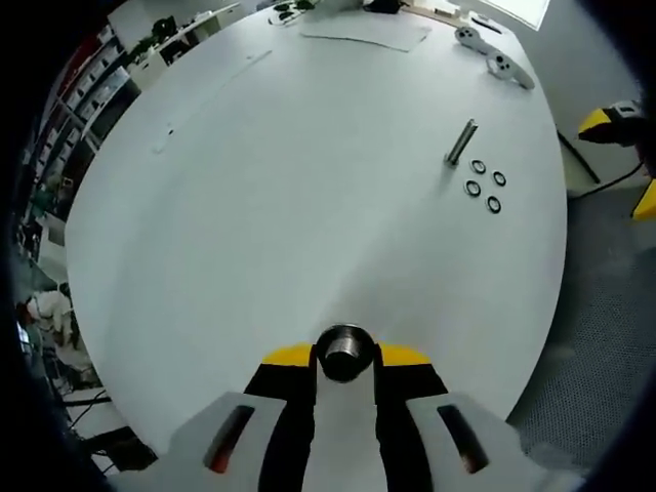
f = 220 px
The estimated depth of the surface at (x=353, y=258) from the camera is 172 millimeters.
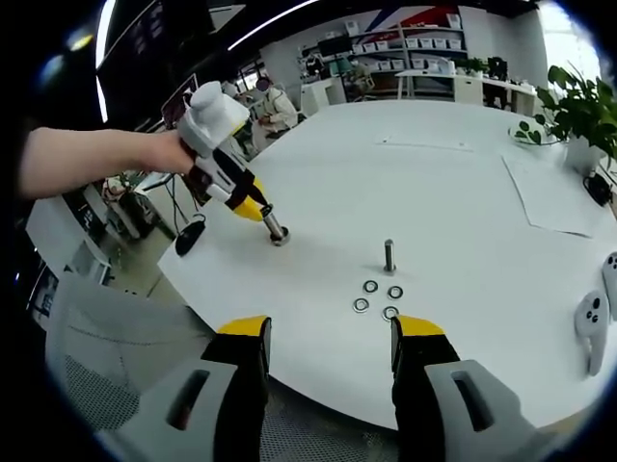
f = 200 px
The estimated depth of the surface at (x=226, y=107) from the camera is 176 millimeters.
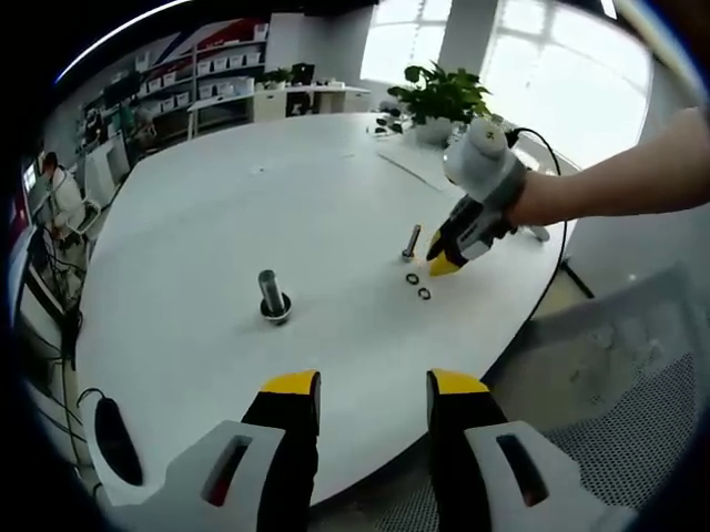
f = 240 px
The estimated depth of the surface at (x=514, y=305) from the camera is 322 millimeters.
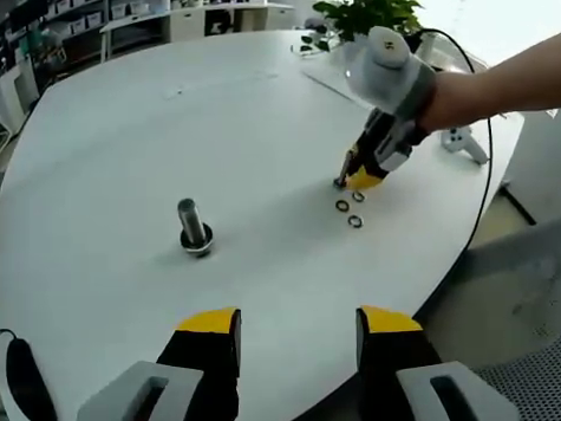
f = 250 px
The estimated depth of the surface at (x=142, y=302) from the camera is 218 millimeters.
